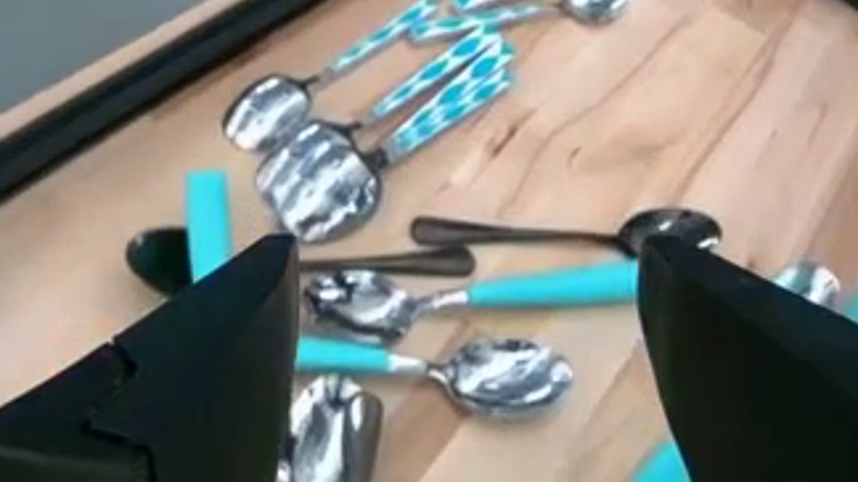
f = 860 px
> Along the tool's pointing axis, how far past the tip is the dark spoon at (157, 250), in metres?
0.243 metres
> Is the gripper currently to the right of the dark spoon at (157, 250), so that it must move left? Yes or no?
yes
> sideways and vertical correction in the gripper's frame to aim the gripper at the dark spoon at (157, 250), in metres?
0.116 metres left, 0.127 metres down
